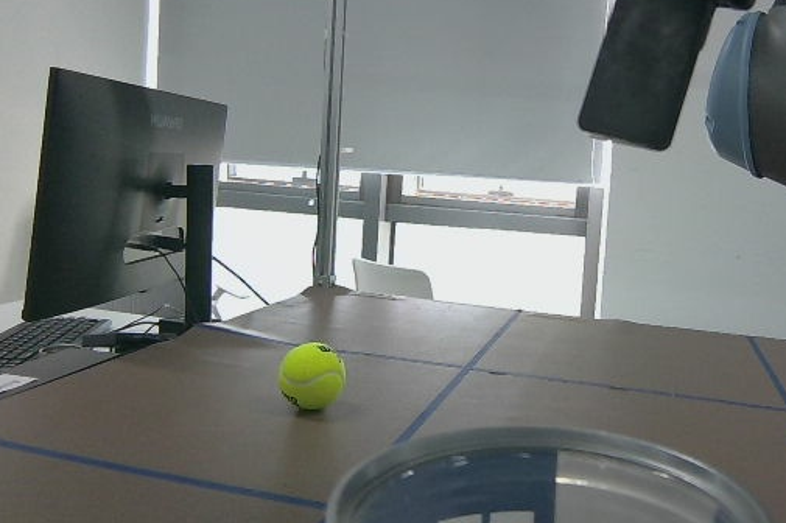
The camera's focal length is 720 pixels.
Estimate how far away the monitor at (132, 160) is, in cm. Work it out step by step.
Actual size ≈ 31.5 cm
Opposite edges: (117, 298), (141, 86)
Apparent size = √((141 - 117)² + (298 - 86)²) = 213 px
Depth = focal length × actual size / apparent size = 720 × 31.5 / 213 = 106.5 cm
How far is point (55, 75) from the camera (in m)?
0.881
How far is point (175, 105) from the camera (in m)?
1.184
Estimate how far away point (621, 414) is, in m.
0.801
